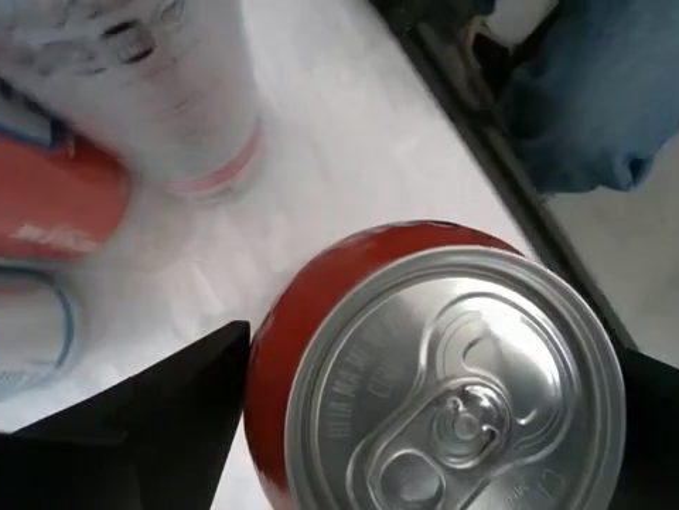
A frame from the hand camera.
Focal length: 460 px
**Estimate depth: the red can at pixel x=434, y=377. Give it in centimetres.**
7.0 centimetres

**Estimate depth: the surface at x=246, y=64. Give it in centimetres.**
13.4 centimetres

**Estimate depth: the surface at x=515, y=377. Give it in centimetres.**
7.1 centimetres

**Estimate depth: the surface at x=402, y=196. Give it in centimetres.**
21.6 centimetres

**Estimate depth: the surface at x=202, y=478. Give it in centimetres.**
8.1 centimetres

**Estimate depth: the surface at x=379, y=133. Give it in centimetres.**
21.8 centimetres

